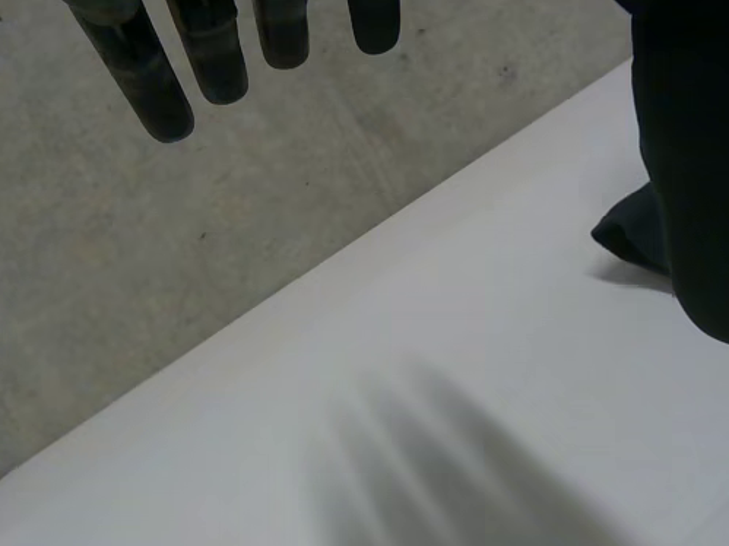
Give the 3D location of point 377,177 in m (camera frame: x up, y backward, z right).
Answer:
(0.115, -0.690, 0.016)

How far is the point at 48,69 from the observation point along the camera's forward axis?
1.882 feet

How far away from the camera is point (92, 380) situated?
640 mm

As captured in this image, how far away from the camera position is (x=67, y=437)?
634 millimetres

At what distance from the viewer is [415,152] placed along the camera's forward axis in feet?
2.29

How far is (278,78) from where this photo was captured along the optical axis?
2.086 ft

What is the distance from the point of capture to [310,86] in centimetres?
64.8

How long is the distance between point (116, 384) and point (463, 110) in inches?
20.40

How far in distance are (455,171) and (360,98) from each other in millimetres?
149

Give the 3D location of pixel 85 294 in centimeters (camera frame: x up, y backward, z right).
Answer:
(-2.2, -62.2, -29.6)

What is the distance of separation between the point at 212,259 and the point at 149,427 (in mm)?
195

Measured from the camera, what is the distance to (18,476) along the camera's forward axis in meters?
0.61

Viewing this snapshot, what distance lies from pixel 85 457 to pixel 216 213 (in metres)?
0.28

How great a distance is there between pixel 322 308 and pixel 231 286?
14.9 cm

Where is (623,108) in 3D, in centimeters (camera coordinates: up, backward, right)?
(18.2, -61.7, 28.6)

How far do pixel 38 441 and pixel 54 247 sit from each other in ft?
0.70

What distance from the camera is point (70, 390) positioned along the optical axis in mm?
635

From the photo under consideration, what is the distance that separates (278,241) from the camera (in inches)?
26.39
